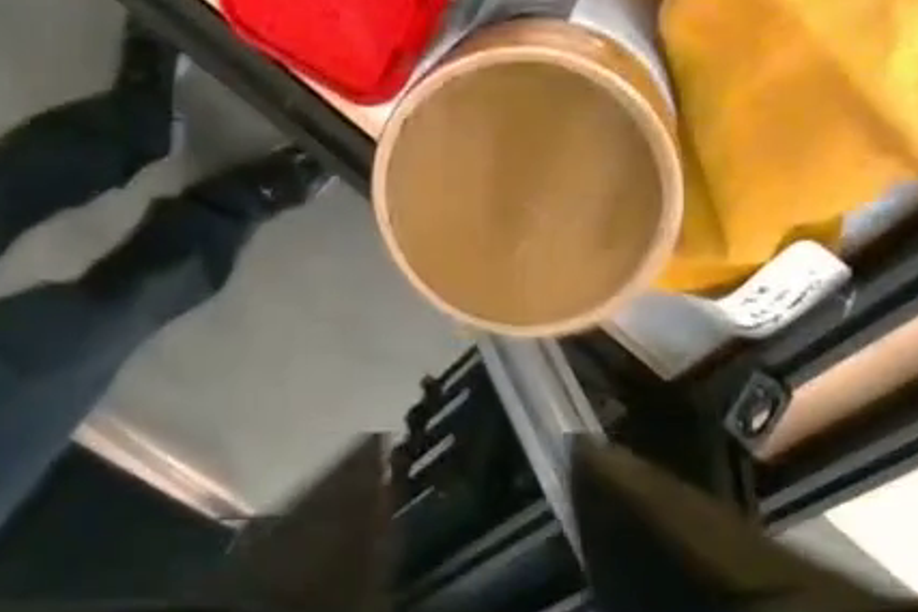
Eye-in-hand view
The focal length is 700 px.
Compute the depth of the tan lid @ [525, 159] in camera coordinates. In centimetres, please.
13.4

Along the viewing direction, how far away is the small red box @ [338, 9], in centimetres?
15.2

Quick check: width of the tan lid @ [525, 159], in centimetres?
6.1

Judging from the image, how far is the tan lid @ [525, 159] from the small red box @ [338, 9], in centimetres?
5.6

